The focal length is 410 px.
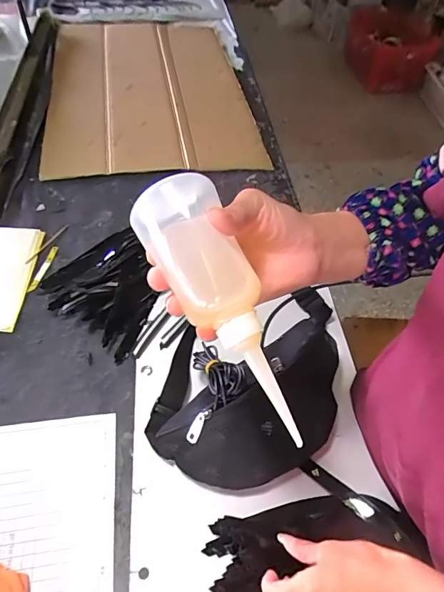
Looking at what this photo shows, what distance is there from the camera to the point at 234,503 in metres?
0.484

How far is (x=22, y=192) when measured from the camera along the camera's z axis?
0.840 m

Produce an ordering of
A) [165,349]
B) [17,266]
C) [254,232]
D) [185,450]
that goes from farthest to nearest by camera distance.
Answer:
1. [17,266]
2. [165,349]
3. [185,450]
4. [254,232]

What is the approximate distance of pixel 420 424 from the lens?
337mm

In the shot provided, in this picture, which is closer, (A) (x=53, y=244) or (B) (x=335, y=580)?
(B) (x=335, y=580)

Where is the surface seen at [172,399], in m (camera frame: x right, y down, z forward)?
(-0.067, 0.139, 0.554)

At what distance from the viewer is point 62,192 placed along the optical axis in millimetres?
827

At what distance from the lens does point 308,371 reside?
514mm

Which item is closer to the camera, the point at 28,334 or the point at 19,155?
the point at 28,334

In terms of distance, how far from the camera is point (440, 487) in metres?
0.321

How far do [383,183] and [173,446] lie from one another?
8.393 ft

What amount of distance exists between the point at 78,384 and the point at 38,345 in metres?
0.094

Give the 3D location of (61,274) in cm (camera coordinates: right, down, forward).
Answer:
(-25.8, -3.4, 66.3)

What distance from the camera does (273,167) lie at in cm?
92.4

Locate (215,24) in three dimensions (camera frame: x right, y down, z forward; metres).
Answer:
(-0.021, -0.920, 1.396)

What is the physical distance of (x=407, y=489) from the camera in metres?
0.387

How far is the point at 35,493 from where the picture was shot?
0.490 m

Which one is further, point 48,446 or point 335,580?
point 48,446

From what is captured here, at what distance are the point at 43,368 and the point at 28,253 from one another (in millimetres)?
246

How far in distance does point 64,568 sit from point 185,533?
0.132 m

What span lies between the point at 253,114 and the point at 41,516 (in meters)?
0.946

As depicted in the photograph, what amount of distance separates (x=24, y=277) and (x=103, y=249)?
14.0 centimetres

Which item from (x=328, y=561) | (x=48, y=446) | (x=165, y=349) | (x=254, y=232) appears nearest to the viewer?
(x=254, y=232)
